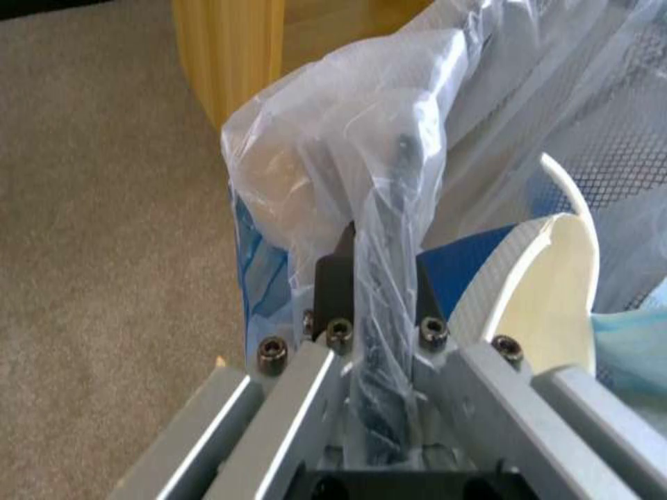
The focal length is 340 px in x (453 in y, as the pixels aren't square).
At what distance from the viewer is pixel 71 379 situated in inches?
17.91

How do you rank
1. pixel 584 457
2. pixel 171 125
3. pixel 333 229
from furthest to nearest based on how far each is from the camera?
1. pixel 171 125
2. pixel 333 229
3. pixel 584 457

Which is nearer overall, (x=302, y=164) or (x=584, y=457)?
(x=584, y=457)

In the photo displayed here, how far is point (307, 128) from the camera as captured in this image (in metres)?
0.14

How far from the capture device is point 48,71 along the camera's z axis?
683 mm

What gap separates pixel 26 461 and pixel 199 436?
513mm

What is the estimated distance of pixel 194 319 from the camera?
1.709 feet

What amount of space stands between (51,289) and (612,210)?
663 millimetres

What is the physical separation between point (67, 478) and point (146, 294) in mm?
200

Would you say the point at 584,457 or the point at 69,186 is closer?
the point at 584,457

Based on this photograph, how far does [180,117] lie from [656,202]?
2.412ft

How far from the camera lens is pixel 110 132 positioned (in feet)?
2.12

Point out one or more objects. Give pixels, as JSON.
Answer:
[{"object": "liner", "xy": [361, 138]}]

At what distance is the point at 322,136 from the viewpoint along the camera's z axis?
13.6 centimetres

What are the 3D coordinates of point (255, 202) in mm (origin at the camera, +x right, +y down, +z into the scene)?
(-34, -17, 151)

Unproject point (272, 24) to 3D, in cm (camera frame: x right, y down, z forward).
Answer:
(-7.0, -20.0, 39.4)

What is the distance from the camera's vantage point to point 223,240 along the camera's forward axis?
591 millimetres

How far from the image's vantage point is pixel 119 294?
517mm
